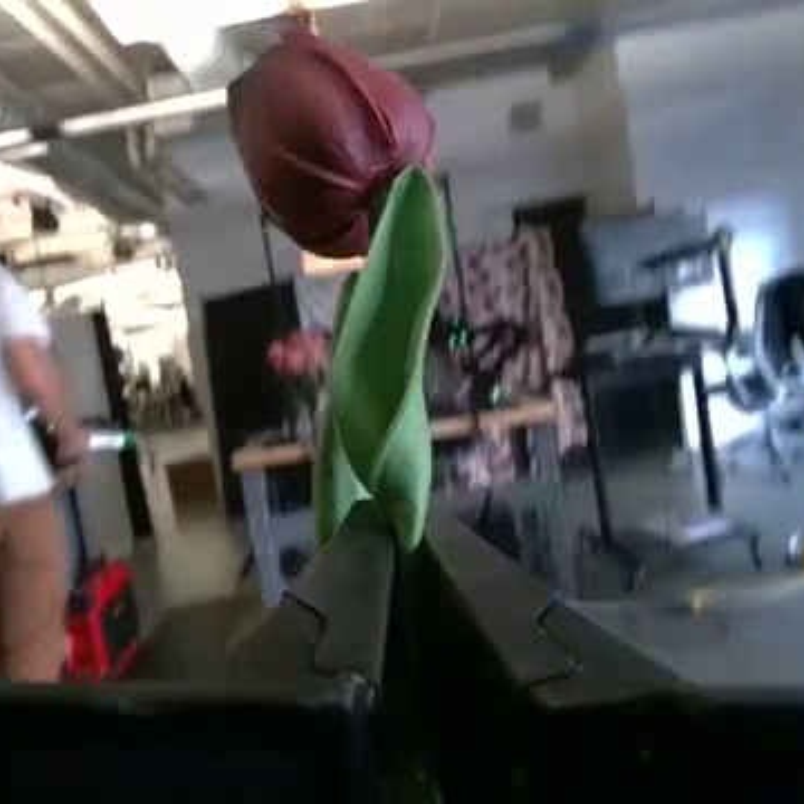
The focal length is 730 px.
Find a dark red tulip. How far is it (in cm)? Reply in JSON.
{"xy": [329, 135], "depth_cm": 10.3}
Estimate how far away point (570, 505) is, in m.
3.138
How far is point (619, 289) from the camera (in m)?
2.725
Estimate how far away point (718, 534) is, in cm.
303.0
